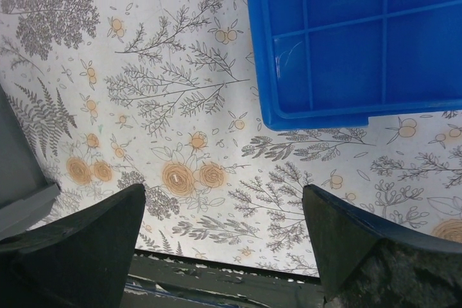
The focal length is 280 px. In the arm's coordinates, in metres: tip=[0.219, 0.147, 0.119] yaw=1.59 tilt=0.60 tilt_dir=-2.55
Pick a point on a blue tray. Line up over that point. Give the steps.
Blue tray: at (359, 59)
Spot straight below the gripper: (269, 132)
Offset right in the image ≈ 0.058 m
Offset up in the image ≈ 0.067 m
Image right, in the arm's axes = (cos(yaw), sin(yaw)) = (cos(1.59), sin(1.59)) = (-0.019, 1.000)
Image up, in the arm's axes = (-sin(yaw), cos(yaw)) = (-1.000, -0.019)
Move = offset right * image right + offset up * image up = 0.058 * (-0.019, 1.000) + 0.067 * (-1.000, -0.019) = (-0.068, 0.057) m
New position = tip + move = (0.219, 0.147) + (-0.068, 0.057) = (0.151, 0.204) m
Length of the move = sqrt((-0.068)^2 + 0.057^2) = 0.089 m
Lined up before the move (within 0.02 m)? 0.089 >= 0.02, so no
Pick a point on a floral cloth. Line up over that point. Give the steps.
Floral cloth: at (126, 75)
Spot straight below the gripper: (269, 132)
Offset right in the image ≈ -0.146 m
Offset up in the image ≈ 0.047 m
Image right, in the arm's axes = (cos(yaw), sin(yaw)) = (cos(1.59), sin(1.59)) = (-0.019, 1.000)
Image up, in the arm's axes = (-sin(yaw), cos(yaw)) = (-1.000, -0.019)
Move = offset right * image right + offset up * image up = -0.146 * (-0.019, 1.000) + 0.047 * (-1.000, -0.019) = (-0.044, -0.147) m
New position = tip + move = (0.219, 0.147) + (-0.044, -0.147) = (0.175, 0.000) m
Length of the move = sqrt((-0.044)^2 + (-0.147)^2) = 0.153 m
Lined up before the move (within 0.02 m)? 0.153 >= 0.02, so no
